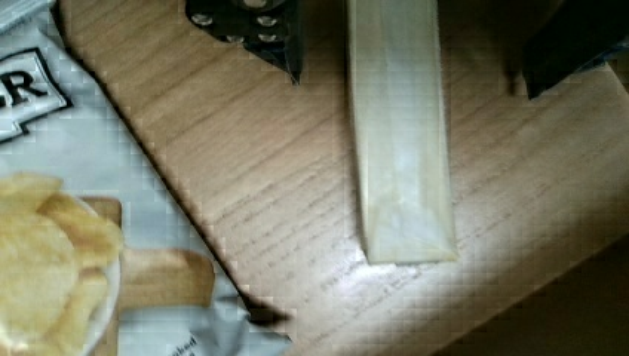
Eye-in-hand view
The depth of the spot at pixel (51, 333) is 14.5 cm.
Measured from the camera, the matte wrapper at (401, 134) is 15.4 cm away.
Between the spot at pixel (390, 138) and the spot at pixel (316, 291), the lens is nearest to the spot at pixel (390, 138).
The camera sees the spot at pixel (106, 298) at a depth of 15.3 cm.
